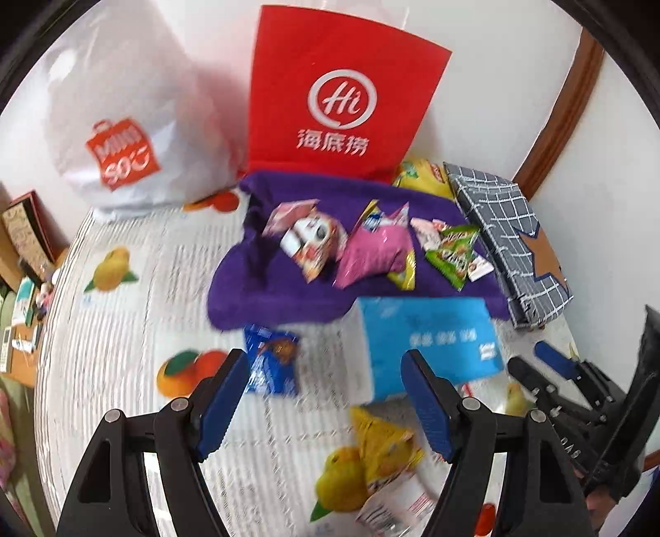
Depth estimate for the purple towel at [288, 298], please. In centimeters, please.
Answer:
Approx. 22.2 centimeters.
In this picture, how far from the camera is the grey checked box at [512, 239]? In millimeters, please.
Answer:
Approx. 396 millimeters.
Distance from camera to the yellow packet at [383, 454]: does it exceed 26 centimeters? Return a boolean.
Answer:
False
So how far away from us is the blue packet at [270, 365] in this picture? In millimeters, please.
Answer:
Approx. 206 millimeters.
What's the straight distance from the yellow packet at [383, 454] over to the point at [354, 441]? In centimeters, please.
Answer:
Approx. 4.3 centimeters.
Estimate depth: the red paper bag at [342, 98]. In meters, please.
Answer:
Approx. 0.248 meters.
